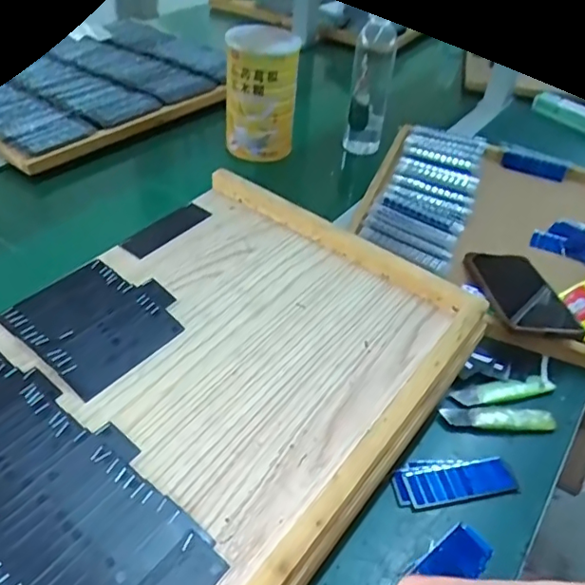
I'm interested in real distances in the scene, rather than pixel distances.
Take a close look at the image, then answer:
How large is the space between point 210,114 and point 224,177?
0.435 meters

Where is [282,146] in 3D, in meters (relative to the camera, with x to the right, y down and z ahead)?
(-0.015, -0.216, 0.827)

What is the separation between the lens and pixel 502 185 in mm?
929

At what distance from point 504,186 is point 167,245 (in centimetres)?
63.5

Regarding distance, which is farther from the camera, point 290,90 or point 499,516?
point 290,90

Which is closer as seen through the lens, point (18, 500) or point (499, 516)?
point (18, 500)

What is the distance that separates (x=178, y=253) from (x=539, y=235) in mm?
469

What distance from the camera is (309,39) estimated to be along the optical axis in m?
1.233

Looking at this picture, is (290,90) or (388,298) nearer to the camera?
(388,298)

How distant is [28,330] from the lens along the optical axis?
0.415m

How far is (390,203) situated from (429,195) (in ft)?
0.201

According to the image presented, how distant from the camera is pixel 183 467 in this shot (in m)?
0.353

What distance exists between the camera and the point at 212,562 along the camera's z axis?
0.308 metres

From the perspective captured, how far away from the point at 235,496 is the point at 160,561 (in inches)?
2.20

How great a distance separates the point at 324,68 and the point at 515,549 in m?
1.105

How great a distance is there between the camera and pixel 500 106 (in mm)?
1141

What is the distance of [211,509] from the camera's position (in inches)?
13.10

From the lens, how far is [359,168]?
882 mm

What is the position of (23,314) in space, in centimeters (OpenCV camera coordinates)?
(-20.4, 1.7, 42.4)

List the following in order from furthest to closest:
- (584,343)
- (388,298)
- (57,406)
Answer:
(584,343), (388,298), (57,406)

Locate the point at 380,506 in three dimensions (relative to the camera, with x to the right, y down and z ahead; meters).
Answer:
(0.068, 0.165, 0.430)

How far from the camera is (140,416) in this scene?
1.228ft

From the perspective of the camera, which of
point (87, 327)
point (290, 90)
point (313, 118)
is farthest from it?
point (313, 118)
